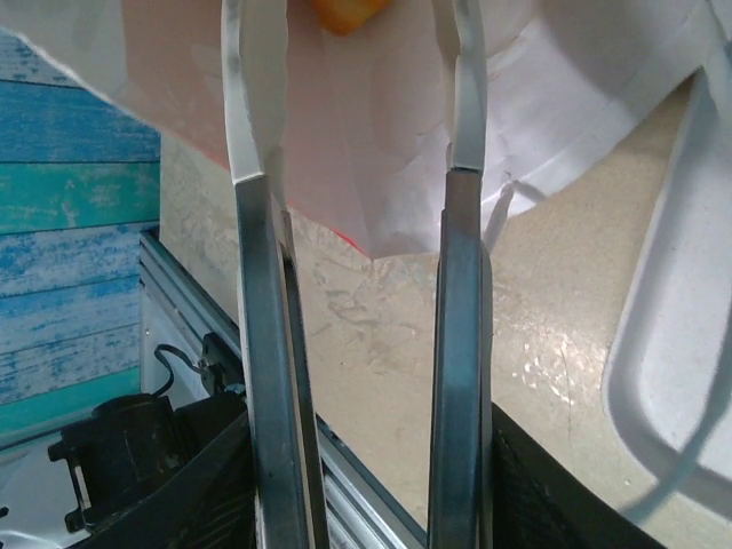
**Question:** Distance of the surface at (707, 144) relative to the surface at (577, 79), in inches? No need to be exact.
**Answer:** Estimated: 2 inches.

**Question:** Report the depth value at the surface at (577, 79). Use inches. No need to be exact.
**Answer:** Roughly 7 inches from the viewpoint.

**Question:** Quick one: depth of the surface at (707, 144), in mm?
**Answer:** 142 millimeters from the camera.

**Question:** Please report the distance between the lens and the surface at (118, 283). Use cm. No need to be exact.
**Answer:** Roughly 60 centimeters.

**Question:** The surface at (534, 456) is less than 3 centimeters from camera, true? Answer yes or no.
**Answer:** no

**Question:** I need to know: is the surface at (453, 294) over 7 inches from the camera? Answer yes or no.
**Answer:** no

